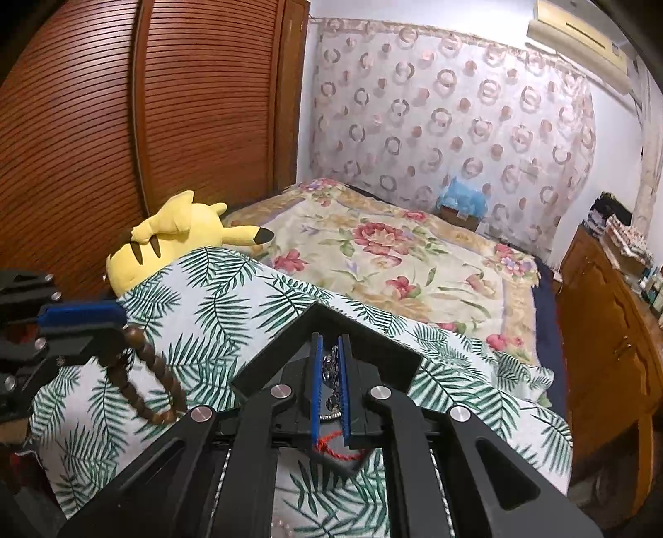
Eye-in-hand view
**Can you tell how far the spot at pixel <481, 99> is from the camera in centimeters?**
Approx. 122.2 centimeters.

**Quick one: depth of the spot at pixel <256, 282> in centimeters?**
Approx. 37.1 centimeters.

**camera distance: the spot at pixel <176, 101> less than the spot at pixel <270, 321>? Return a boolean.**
False

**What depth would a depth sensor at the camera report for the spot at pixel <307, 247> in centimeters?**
Approx. 94.7 centimeters.

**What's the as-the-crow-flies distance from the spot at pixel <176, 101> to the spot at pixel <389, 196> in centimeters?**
Approx. 172.9 centimeters.

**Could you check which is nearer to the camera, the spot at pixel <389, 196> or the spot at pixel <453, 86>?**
The spot at pixel <453, 86>.

